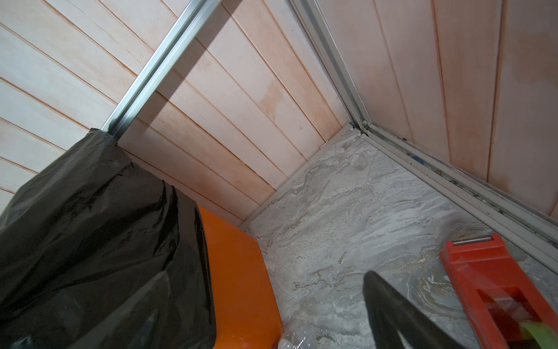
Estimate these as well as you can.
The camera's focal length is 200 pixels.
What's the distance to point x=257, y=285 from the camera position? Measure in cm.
37.2cm.

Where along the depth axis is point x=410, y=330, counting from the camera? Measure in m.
0.064m.

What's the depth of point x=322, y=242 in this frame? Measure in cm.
38.1cm.

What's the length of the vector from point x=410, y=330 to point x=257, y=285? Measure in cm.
35.0cm.

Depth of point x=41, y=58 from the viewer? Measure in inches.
12.1in.

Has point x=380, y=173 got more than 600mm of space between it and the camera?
No.

